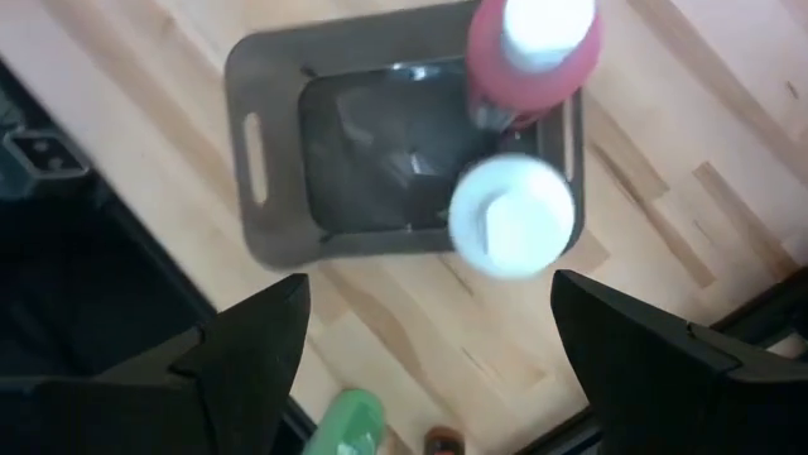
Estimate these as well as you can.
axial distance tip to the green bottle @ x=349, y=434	12 cm
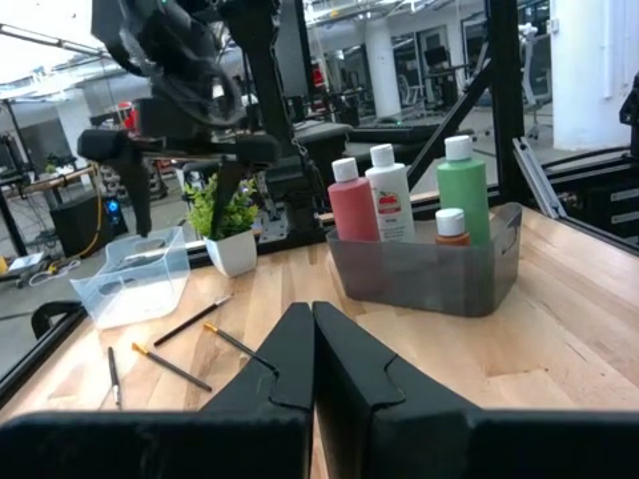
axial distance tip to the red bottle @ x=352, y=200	39 cm
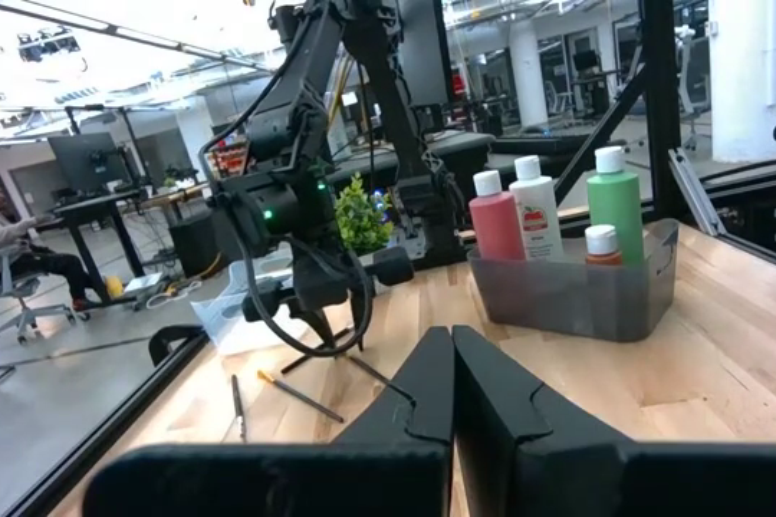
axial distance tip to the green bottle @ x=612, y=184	36 cm
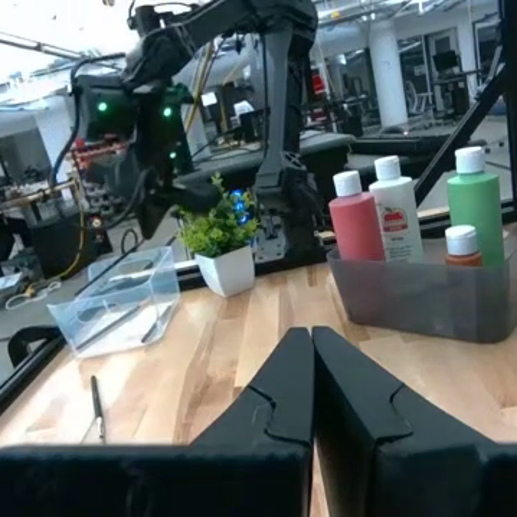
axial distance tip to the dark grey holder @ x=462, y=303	30 cm
